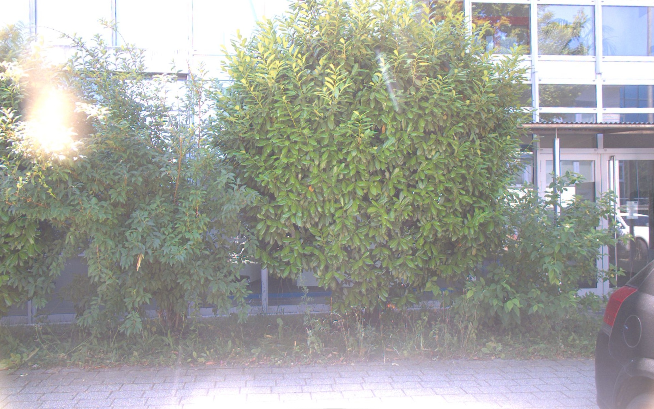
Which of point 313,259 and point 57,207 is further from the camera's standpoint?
point 313,259

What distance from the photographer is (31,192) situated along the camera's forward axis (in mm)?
4234

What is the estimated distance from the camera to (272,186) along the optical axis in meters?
5.12

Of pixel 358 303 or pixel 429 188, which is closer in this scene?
pixel 429 188

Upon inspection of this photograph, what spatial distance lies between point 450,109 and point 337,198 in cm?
132

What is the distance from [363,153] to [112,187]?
2238 millimetres

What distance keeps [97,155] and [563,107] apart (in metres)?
8.05

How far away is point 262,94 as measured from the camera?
5288 mm

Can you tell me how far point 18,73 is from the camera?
445 centimetres

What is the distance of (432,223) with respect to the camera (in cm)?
528

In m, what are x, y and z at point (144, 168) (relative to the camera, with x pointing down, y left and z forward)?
(-0.29, 1.75, 5.14)

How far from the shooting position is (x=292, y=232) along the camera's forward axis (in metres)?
5.36

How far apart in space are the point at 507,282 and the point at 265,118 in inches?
118

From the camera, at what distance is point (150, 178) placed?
16.3 ft

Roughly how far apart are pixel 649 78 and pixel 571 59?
1510 millimetres

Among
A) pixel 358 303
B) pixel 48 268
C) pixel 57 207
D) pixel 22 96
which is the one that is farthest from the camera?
pixel 358 303

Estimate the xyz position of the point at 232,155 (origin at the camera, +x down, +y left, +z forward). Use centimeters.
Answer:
(-43, 98, 539)

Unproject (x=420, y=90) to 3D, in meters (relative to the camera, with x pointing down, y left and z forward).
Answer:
(-1.06, -0.88, 5.50)

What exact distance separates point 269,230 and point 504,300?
240 cm

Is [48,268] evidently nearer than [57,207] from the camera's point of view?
No

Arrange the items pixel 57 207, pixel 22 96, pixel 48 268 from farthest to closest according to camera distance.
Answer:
pixel 48 268 > pixel 22 96 > pixel 57 207

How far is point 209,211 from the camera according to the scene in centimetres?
518

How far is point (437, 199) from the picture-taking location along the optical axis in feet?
17.1
